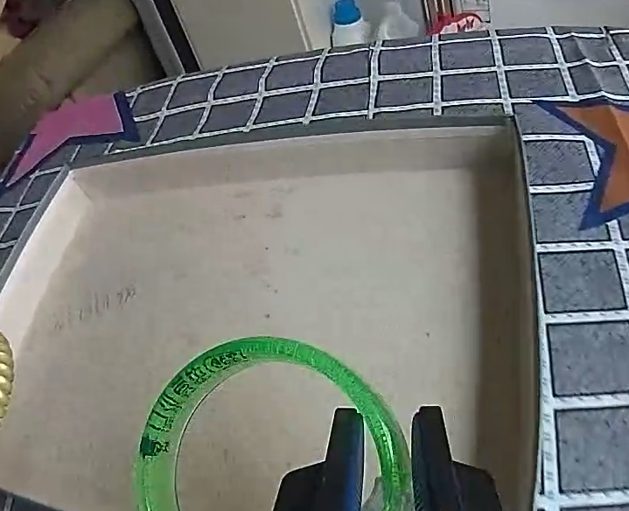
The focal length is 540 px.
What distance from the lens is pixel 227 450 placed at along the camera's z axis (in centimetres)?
21.3

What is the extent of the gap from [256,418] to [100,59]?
37.65 inches

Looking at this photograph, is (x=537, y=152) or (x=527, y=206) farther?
(x=537, y=152)

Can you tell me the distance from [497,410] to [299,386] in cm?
8.2

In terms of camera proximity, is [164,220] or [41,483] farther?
[164,220]

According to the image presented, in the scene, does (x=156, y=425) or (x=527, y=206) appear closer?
(x=156, y=425)

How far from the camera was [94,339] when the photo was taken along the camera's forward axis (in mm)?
275

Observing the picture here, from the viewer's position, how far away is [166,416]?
5.26 inches

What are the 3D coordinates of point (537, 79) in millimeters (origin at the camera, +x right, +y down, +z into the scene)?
(141, -117, 315)

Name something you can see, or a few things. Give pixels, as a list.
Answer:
- translucent green bangle [221,367]

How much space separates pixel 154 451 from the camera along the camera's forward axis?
0.131 meters

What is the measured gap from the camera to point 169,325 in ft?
0.866

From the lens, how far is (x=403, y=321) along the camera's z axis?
0.228m

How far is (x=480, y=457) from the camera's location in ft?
0.593

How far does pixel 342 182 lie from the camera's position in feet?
0.961

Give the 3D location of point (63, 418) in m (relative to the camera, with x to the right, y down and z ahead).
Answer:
(-0.132, 0.081, 0.248)

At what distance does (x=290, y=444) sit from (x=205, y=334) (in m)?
0.073

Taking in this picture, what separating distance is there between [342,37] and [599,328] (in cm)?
109.1
